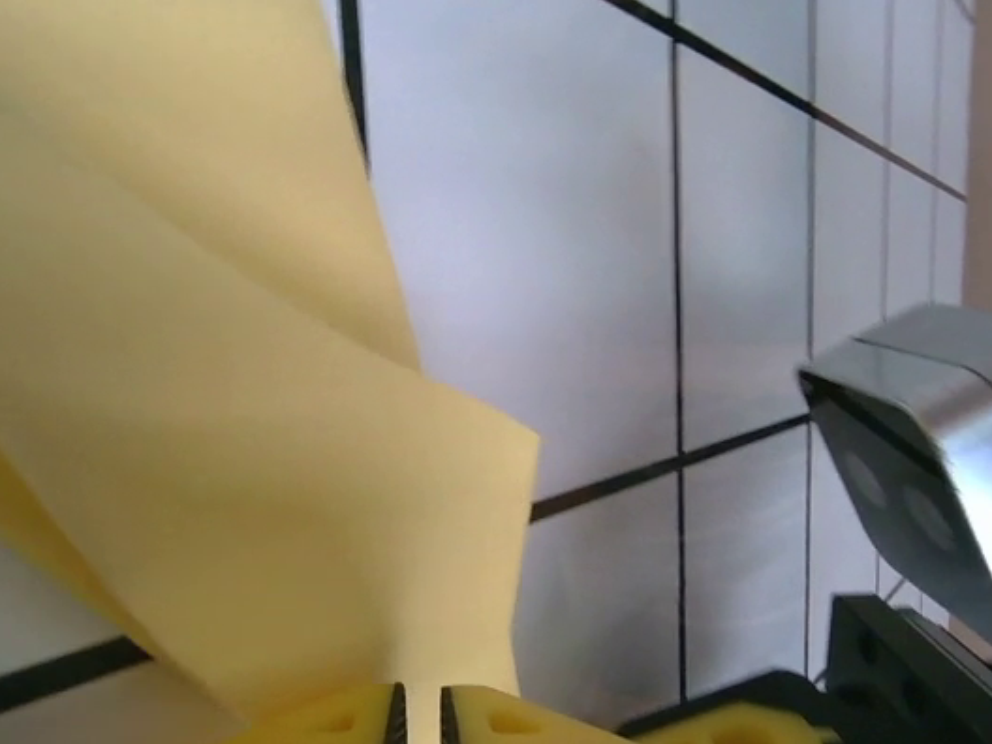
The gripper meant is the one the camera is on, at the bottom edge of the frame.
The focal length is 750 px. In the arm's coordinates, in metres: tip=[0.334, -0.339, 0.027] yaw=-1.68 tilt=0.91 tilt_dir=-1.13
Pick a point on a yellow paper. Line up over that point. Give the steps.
Yellow paper: pixel (294, 508)
Where the gripper would land: (333, 685)
Gap right in the image ≈ -0.013 m
Gap up in the image ≈ 0.027 m
Image right, in the arm's axes = (cos(yaw), sin(yaw)) = (cos(-1.68), sin(-1.68)) = (-0.109, -0.994)
Image up, in the arm's axes = (-sin(yaw), cos(yaw)) = (0.994, -0.109)
Move = gap right × image right + gap up × image up = -0.013 × (-0.109, -0.994) + 0.027 × (0.994, -0.109) = (0.028, 0.010) m
New position = tip + move = (0.334, -0.339) + (0.028, 0.010) = (0.362, -0.329) m
Length of the move = √(0.028² + 0.010²) = 0.030 m
Lined up before moving (within 0.02 m)? 0.030 ≥ 0.02, so no
